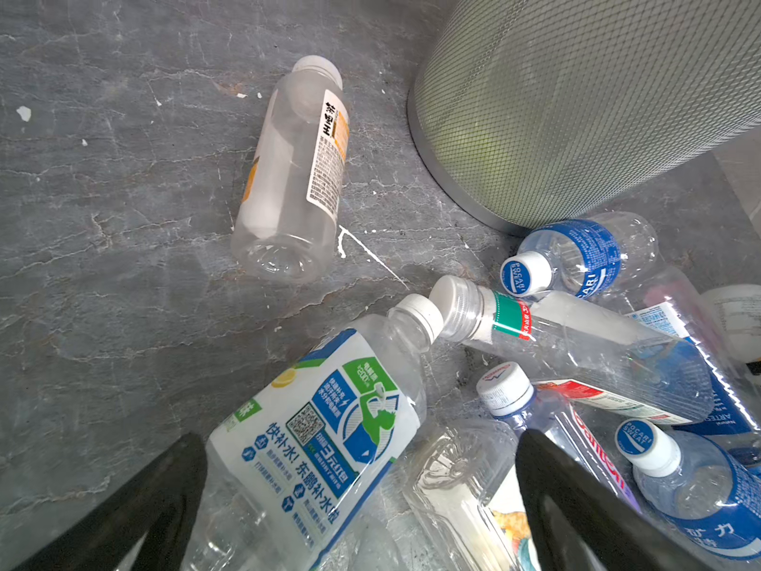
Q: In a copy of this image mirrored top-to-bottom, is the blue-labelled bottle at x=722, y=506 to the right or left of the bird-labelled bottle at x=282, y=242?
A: Right.
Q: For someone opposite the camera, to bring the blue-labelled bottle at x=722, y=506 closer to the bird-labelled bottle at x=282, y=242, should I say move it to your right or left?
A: Right.
